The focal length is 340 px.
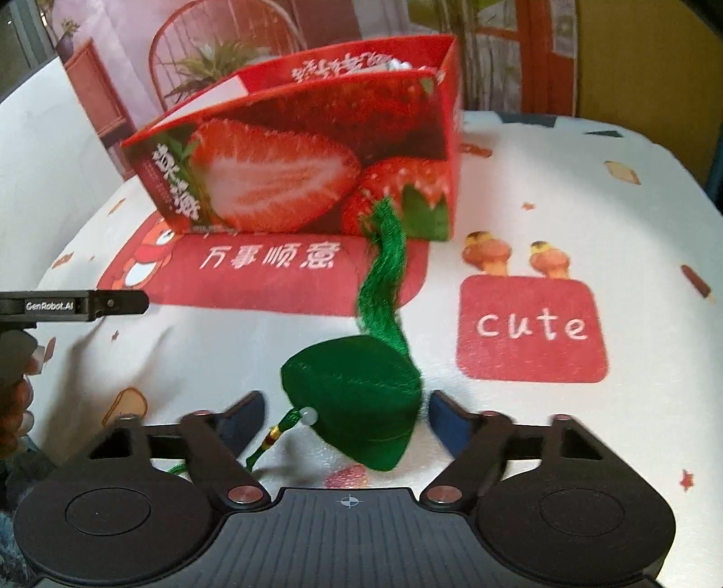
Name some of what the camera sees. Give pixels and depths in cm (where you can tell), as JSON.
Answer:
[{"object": "long green tassel", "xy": [384, 266]}, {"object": "green soft pouch", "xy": [357, 402], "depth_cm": 12.9}]

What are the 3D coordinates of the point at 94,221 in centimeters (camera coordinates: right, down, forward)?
(-47.4, -17.8, 48.7)

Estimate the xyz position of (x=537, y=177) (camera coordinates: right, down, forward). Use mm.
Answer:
(186, -135, 271)

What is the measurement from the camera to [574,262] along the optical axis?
0.202 metres

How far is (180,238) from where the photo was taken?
0.340 metres

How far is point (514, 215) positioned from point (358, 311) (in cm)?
15.6

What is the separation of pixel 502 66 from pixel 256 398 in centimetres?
63.0

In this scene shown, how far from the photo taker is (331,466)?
161 millimetres

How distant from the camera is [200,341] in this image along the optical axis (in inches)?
9.29

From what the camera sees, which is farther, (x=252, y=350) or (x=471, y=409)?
(x=252, y=350)

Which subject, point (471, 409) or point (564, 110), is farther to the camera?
point (564, 110)

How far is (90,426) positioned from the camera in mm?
209

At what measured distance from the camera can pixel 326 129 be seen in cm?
19.3

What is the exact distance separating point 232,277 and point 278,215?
65 millimetres

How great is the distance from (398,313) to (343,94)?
0.460 feet

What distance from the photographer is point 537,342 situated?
0.174m

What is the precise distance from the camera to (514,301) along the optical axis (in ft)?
0.642

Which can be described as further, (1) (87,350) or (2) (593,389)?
(1) (87,350)
